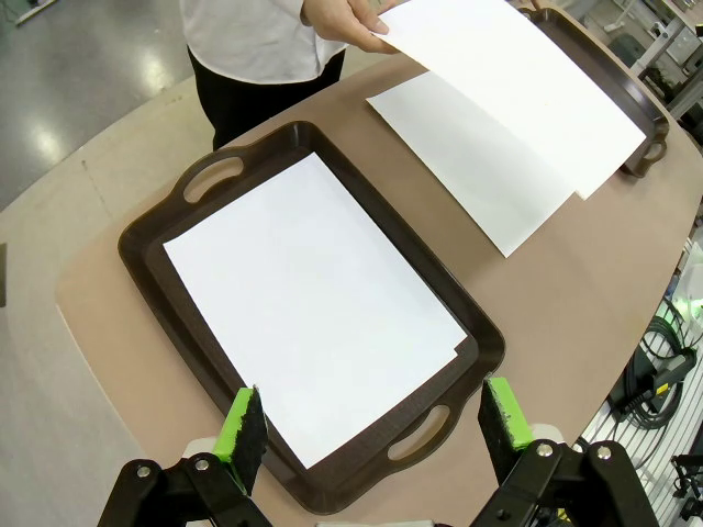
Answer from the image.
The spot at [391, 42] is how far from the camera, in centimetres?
About 34.3 cm.
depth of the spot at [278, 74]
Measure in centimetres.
About 55.0 cm.
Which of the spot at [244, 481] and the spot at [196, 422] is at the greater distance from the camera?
The spot at [196, 422].
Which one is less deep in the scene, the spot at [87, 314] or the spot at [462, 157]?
The spot at [87, 314].
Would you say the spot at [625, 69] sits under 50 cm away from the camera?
No.
